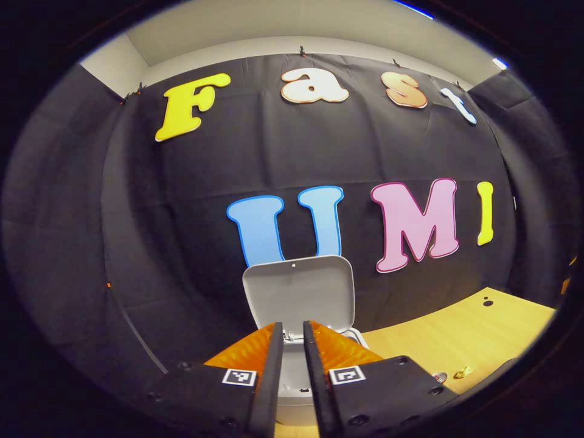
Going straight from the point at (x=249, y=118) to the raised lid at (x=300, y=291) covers 590 millimeters.
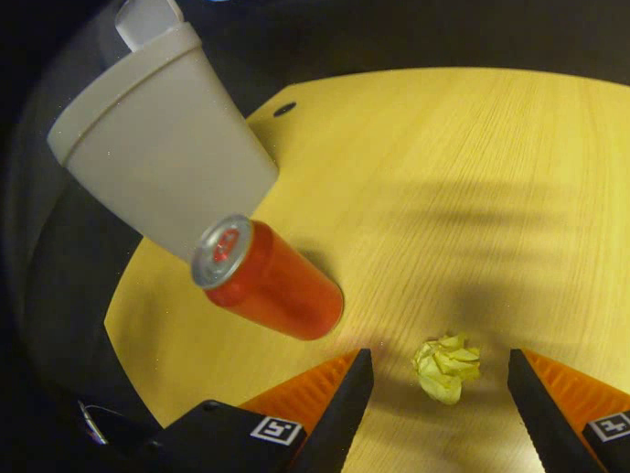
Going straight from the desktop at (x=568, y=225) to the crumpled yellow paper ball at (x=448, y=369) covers 155 millimeters.
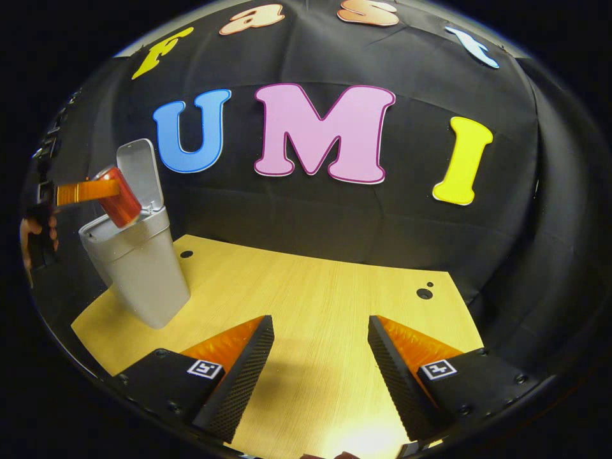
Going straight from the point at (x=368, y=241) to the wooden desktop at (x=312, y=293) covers 244 millimeters.
